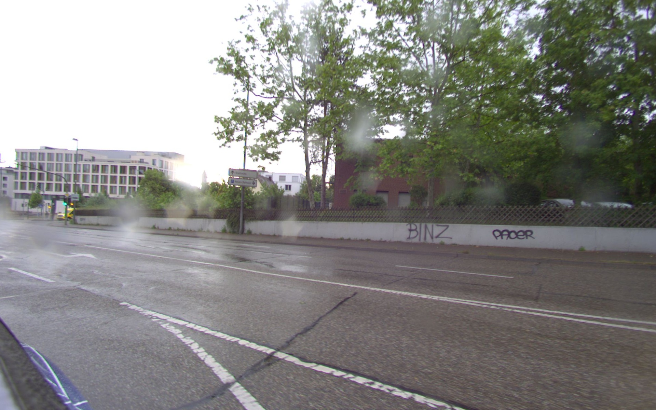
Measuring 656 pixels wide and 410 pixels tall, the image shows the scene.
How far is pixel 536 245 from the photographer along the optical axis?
1264cm

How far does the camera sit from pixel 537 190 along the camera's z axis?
14.5 meters

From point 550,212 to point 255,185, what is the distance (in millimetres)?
16317

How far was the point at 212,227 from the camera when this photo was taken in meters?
24.2

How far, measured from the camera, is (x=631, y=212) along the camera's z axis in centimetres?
1249

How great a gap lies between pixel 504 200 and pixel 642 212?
19.0 feet

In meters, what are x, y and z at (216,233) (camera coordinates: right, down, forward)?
(-7.45, 1.98, 23.82)

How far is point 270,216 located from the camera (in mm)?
20722

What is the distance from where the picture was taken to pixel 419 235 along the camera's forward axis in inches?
599

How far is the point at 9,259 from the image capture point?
10.3 metres

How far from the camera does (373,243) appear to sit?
15706 mm

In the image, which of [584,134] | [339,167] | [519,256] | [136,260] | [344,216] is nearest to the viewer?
[136,260]

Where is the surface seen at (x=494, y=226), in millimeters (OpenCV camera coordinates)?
(6789, 867, 13488)

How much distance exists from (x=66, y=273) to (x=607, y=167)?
16.5m

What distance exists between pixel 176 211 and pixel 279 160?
14.2 meters

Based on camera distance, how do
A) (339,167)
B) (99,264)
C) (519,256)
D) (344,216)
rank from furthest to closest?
(339,167) > (344,216) > (519,256) > (99,264)

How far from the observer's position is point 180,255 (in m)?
11.3

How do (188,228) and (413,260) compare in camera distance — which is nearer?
(413,260)

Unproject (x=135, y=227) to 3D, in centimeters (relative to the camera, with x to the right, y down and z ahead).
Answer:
(-1714, 206, 3125)

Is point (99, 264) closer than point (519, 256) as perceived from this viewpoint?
Yes

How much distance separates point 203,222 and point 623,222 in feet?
75.8

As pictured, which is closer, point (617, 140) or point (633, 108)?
point (633, 108)

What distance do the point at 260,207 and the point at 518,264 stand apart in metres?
16.5
